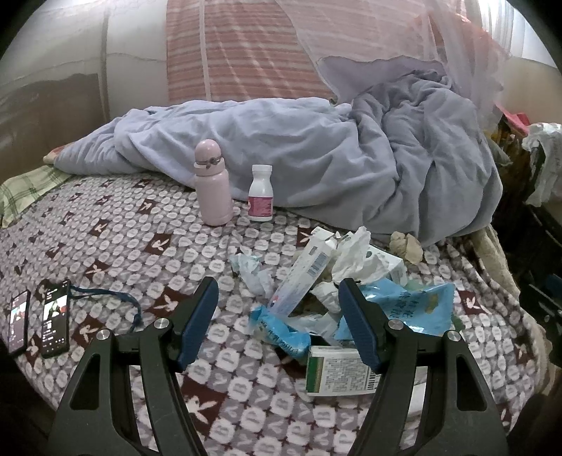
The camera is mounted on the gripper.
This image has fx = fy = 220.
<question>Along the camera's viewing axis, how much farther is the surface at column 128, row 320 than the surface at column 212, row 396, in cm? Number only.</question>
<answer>5.6</answer>
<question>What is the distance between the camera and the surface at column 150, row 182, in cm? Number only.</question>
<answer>56.9</answer>
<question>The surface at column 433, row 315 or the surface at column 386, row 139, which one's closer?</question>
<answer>surface at column 433, row 315</answer>
